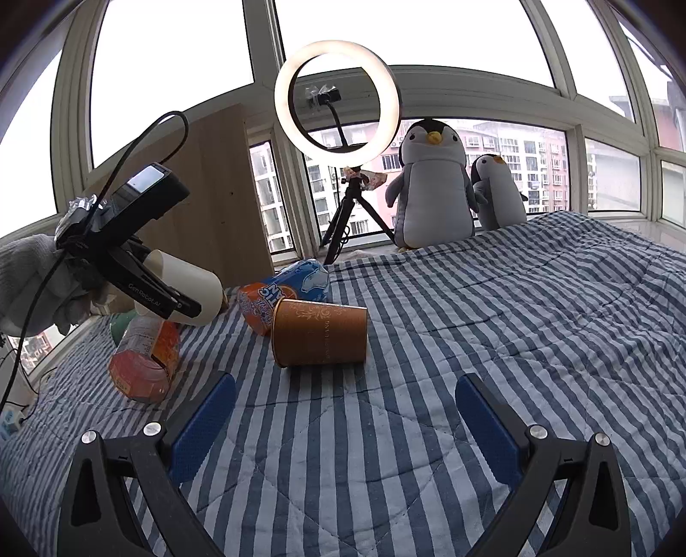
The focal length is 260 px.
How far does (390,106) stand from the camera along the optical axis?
326 mm

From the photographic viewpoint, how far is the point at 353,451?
16.9 centimetres

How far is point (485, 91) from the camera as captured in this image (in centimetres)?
43.4

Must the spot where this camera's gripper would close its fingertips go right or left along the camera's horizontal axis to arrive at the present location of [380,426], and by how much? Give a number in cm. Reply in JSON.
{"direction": "right", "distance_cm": 2.7}

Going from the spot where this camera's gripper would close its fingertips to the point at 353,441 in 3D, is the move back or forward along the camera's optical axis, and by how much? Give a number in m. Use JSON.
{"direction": "forward", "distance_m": 0.049}

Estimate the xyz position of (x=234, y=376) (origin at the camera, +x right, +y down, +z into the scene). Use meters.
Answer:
(-0.124, 0.091, 0.274)

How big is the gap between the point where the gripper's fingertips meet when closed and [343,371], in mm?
131

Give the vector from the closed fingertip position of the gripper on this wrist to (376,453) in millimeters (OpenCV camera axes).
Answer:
(22, 75, 34)

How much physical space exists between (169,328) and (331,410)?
23.8cm

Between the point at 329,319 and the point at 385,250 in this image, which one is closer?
the point at 329,319

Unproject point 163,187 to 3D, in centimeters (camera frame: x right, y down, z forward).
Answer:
(-13.9, -8.4, 15.6)

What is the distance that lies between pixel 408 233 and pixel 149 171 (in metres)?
0.489

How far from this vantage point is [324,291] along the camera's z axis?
0.387 m

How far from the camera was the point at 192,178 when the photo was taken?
47.3cm

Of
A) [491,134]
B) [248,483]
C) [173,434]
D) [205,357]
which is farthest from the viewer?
[491,134]

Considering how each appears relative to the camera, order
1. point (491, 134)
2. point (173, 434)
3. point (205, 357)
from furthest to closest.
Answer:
1. point (491, 134)
2. point (205, 357)
3. point (173, 434)

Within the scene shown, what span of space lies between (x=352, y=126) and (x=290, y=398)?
52.0 cm

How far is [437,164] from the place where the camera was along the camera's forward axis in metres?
0.472

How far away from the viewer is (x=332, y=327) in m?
0.237

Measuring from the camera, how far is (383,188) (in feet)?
1.823

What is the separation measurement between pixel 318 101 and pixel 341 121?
67 mm

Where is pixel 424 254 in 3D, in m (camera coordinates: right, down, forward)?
(0.152, -0.081, 0.481)

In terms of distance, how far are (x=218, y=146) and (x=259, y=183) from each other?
152mm

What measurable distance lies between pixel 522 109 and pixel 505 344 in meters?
0.682

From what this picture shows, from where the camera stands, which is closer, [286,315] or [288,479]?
[288,479]

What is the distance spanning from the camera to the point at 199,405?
0.078 m

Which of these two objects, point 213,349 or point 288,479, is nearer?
point 288,479
